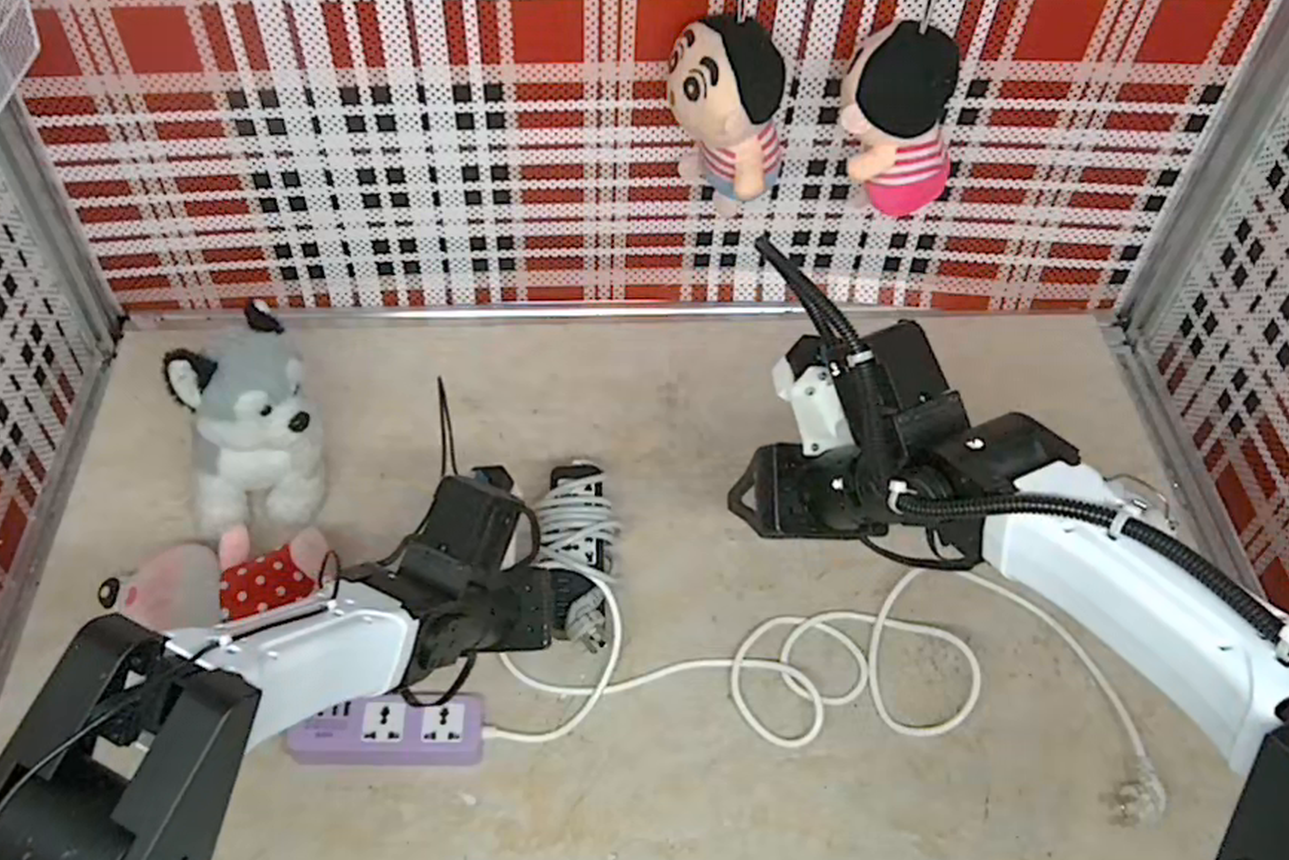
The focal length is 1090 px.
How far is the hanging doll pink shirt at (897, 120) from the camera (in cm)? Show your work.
Actual span ~ 17.7 cm
Opposite edges: (890, 219), (904, 20)
Span in pixels = sqrt((904 - 890)**2 + (219 - 20)**2) = 199 px
Depth = focal length * actual span / span in pixels = 1090 * 17.7 / 199 = 96.9 cm
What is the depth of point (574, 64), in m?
1.044
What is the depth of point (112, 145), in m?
1.098
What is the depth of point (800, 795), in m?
0.897
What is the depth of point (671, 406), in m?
1.160
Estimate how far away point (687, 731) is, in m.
0.932
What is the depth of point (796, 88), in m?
1.072
